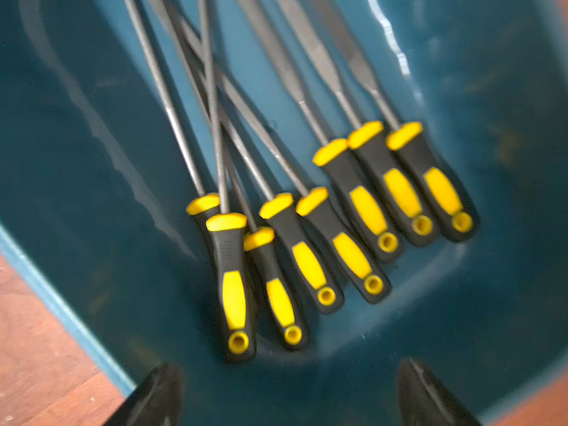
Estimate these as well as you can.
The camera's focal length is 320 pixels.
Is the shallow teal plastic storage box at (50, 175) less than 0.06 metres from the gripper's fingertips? no
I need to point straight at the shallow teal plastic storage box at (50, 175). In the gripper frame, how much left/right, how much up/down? left: 0.082 metres, up: 0.048 metres
